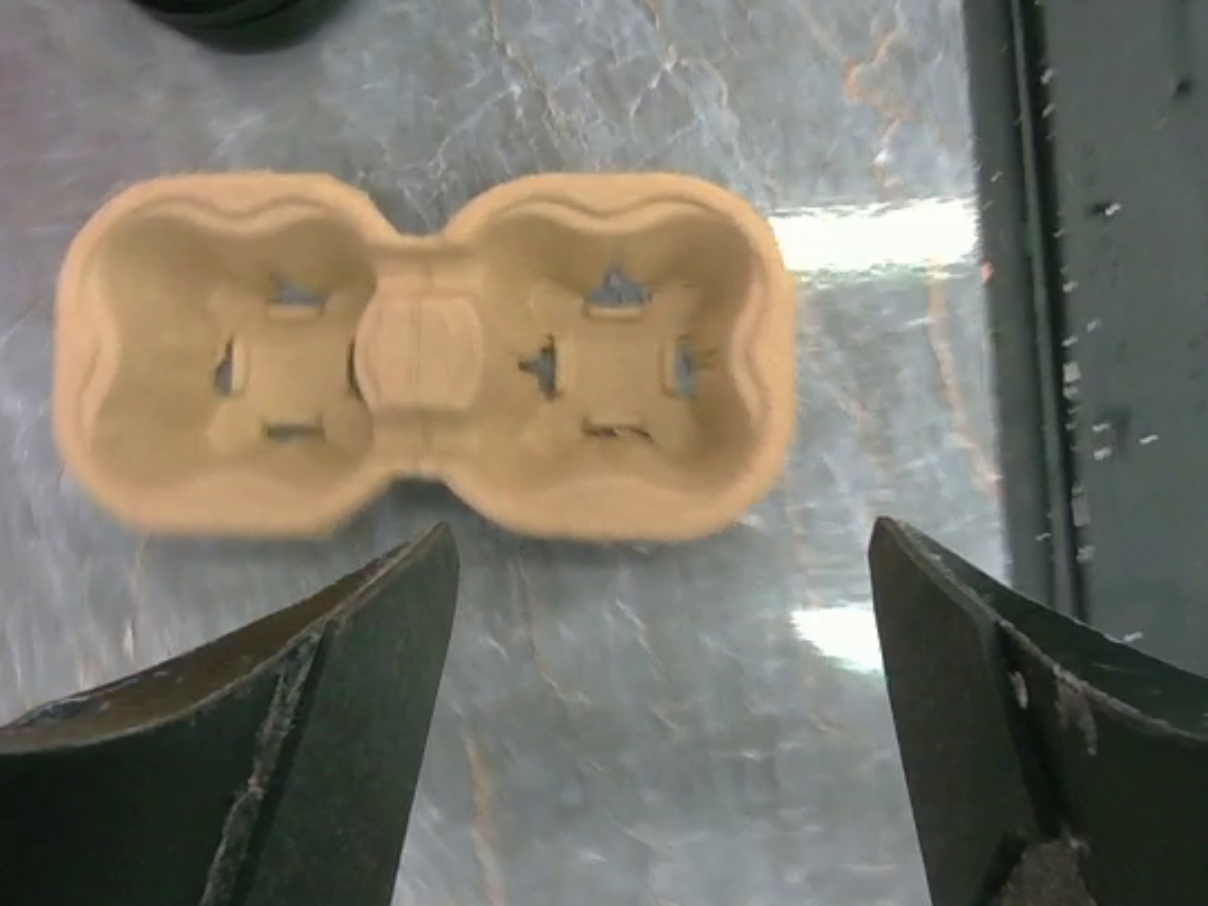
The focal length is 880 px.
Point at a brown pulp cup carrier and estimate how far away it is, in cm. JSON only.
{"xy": [572, 355], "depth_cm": 29.0}
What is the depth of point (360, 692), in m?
0.103
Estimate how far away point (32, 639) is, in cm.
29.4
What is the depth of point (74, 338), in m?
0.252
